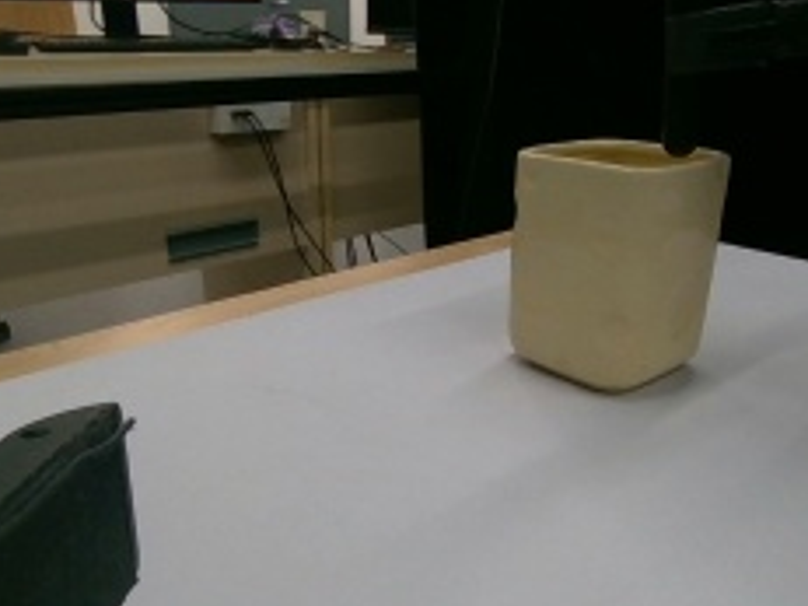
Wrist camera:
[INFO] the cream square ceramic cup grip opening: 0.097 m
